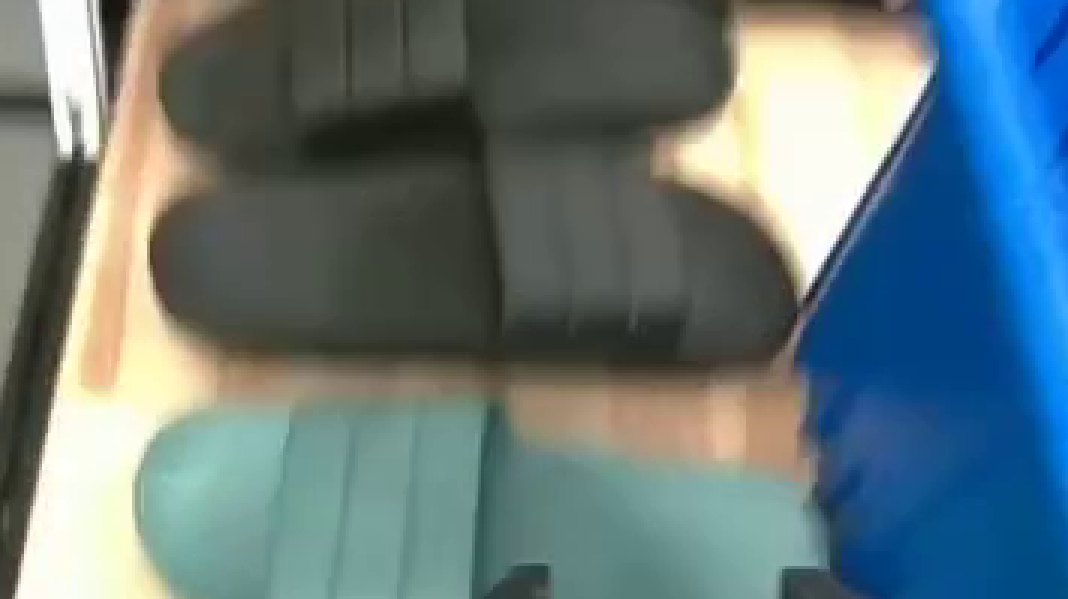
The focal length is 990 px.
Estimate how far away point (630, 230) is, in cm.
40.5
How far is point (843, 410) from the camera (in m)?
0.38
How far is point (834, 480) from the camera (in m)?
0.39
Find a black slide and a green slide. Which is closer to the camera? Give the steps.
Black slide: at (392, 49), depth ≈ 42.9 cm
Green slide: at (338, 516), depth ≈ 34.5 cm
Depths: 34.5 < 42.9
Closer to the camera: green slide
